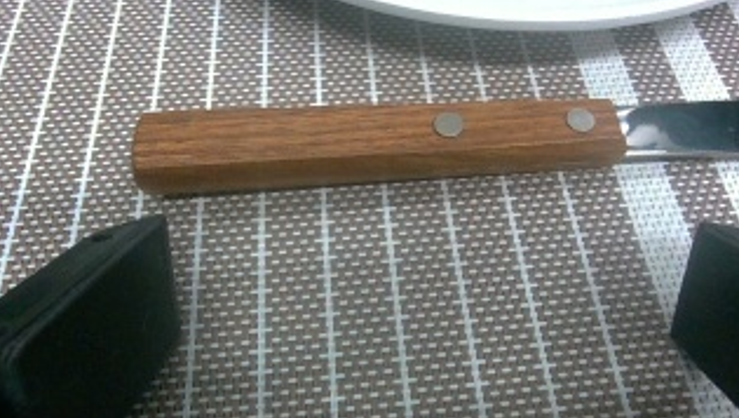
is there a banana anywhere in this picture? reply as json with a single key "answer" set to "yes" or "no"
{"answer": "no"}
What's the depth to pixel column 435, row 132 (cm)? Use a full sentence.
The distance between the lens and pixel column 435, row 132 is 10.1 centimetres.
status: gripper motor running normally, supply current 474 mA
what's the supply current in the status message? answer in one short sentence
the supply current is 474 mA.
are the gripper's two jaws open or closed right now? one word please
open
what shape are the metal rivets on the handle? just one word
round
